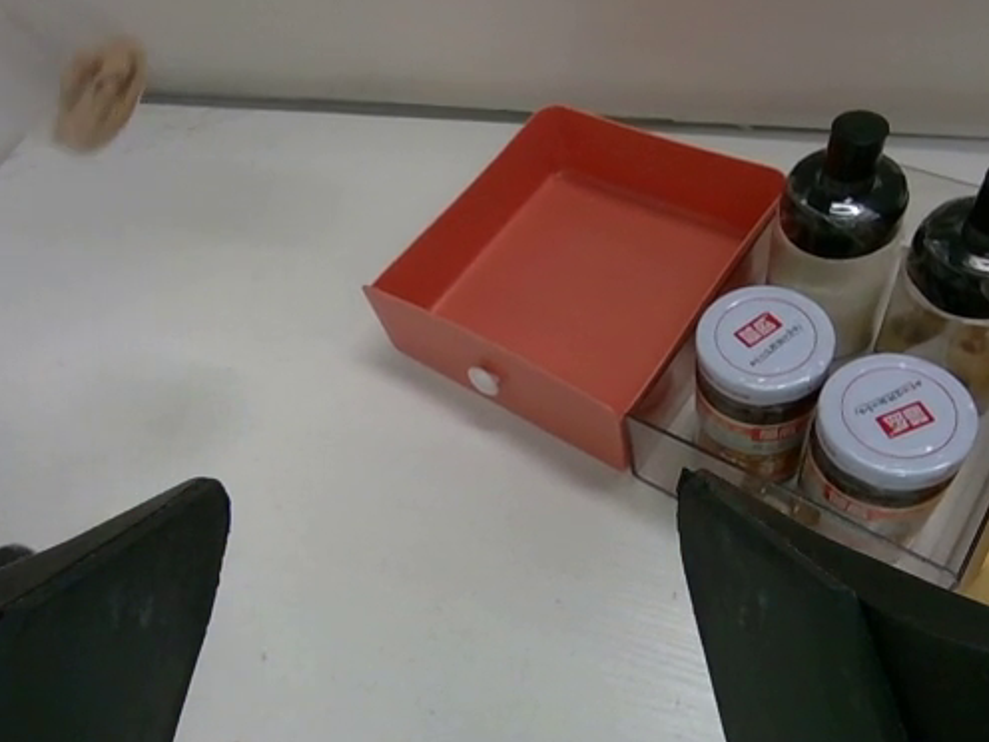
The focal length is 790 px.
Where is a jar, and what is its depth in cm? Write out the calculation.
Position in the image: (764, 342)
Endpoints: (727, 459), (783, 287)
Apparent size = √((783 − 727)² + (459 − 287)²) = 181 px
Physical size ≈ 8.9 cm
Distance from the camera = focal length × physical size ÷ apparent size = 790 × 8.9 ÷ 181 = 38.8 cm
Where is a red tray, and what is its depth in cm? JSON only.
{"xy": [557, 288], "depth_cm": 52.7}
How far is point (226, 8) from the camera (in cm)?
67.0
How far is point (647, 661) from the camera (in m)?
0.387
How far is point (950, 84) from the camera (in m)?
0.521
